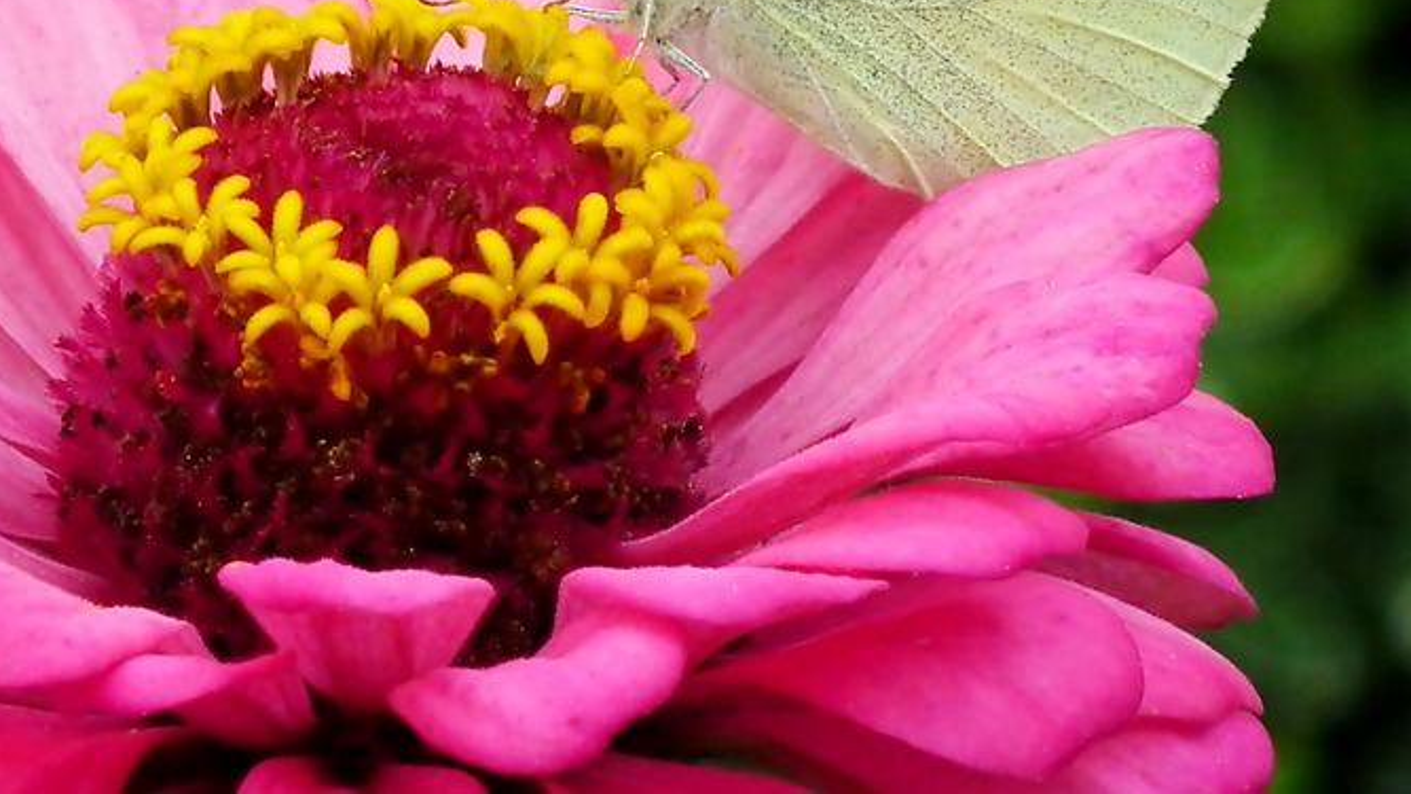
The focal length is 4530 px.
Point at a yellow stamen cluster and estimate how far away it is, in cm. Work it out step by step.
Pixel: (373, 280)
Edge pixels: (87, 149), (720, 214)
Apparent span = √((720 - 87)² + (214 - 149)²) = 636 px
True span ≈ 2.5 cm
Depth = focal length · true span / apparent span = 4530 · 2.5 / 636 = 17.8 cm
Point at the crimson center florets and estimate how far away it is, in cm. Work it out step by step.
Pixel: (388, 310)
Edge pixels: (58, 466), (707, 168)
Apparent span = √((707 - 58)² + (466 - 168)²) = 714 px
True span ≈ 2.7 cm
Depth = focal length · true span / apparent span = 4530 · 2.7 / 714 = 17.1 cm
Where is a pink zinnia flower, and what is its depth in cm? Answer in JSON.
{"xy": [331, 388], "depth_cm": 17.0}
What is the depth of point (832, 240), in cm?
19.0
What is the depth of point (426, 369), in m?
0.171
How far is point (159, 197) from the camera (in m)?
0.176
